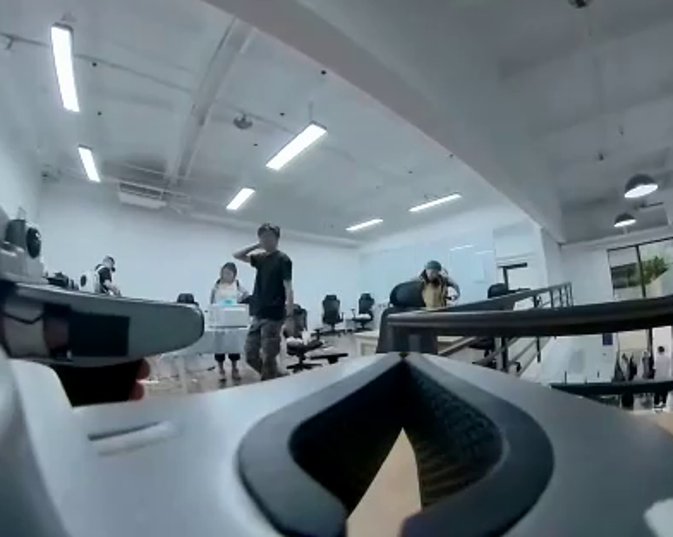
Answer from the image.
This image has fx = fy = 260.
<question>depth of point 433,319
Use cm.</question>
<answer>About 95.0 cm</answer>
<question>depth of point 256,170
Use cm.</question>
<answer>About 546.4 cm</answer>
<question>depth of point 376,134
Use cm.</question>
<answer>About 406.3 cm</answer>
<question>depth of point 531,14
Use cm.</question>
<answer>About 138.7 cm</answer>
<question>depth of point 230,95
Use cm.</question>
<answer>About 323.5 cm</answer>
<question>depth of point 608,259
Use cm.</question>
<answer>About 436.6 cm</answer>
